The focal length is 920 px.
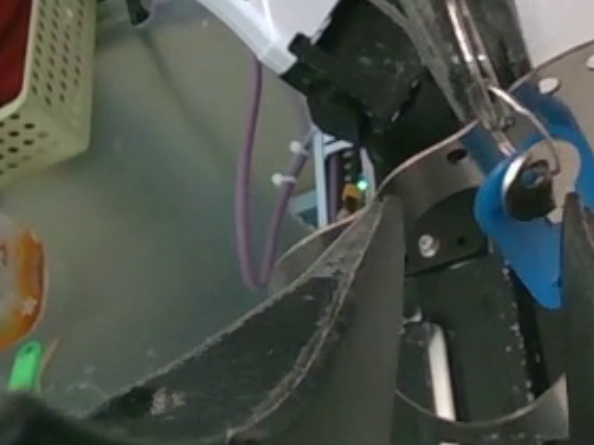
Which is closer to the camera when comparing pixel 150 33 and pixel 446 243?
pixel 446 243

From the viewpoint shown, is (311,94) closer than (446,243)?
Yes

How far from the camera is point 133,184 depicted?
76.7 cm

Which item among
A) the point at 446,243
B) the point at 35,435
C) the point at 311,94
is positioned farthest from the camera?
the point at 446,243

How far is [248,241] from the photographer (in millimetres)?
675

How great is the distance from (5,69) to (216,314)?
1.129 ft

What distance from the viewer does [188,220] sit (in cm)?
71.7

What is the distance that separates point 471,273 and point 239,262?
17.8 centimetres

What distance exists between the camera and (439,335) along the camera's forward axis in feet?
1.845

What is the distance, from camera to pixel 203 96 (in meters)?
0.776

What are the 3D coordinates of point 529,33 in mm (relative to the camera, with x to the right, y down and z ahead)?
(164, -135, 632)

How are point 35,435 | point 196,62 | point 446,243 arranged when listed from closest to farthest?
point 35,435, point 446,243, point 196,62

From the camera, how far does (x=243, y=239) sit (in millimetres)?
671

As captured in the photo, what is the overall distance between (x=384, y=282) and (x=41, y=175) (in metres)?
0.742

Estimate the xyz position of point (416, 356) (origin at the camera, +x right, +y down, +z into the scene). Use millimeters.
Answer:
(74, 81, 568)

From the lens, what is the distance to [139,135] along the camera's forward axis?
2.598 feet

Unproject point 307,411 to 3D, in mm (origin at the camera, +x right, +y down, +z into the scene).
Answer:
(1, 15, 75)

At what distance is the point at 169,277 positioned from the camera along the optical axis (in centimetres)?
70.2

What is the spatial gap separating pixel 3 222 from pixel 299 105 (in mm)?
233

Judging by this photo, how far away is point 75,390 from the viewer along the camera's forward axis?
69.8 cm

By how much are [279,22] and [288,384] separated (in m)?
0.447

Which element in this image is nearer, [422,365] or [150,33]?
[422,365]

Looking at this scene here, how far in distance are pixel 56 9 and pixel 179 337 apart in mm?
337
